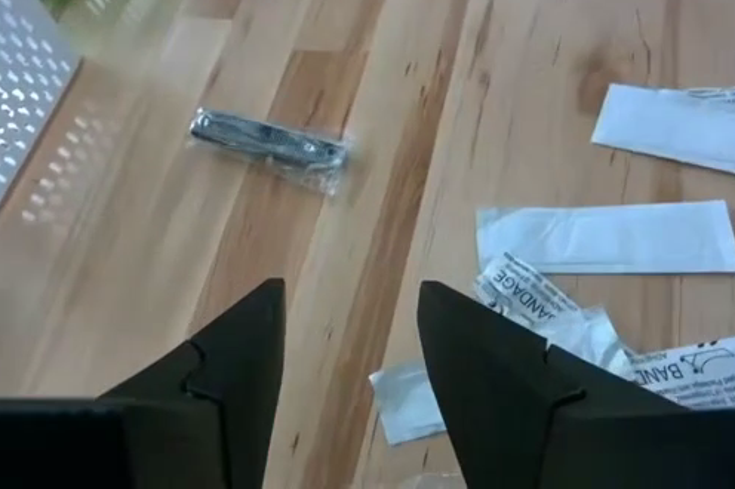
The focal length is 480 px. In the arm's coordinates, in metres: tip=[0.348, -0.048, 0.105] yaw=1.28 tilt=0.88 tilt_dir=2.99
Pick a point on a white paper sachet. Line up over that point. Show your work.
White paper sachet: pixel (651, 237)
Spot straight below the gripper: (376, 387)
Error right in the picture ~ 0.109 m
Error up in the picture ~ 0.049 m
Picture right, in the arm's axes = (cos(yaw), sin(yaw)) = (cos(1.28), sin(1.28)) = (0.287, 0.958)
Picture up, in the arm's axes = (-sin(yaw), cos(yaw)) = (-0.958, 0.287)
Move = error right * picture right + error up * picture up = 0.109 * (0.287, 0.958) + 0.049 * (-0.958, 0.287) = (-0.016, 0.118) m
New position = tip + move = (0.348, -0.048) + (-0.016, 0.118) = (0.332, 0.070) m
Distance to move = sqrt((-0.016)**2 + 0.118**2) = 0.119 m
Lined up before the move (within 0.02 m)? 0.119 >= 0.02, so no
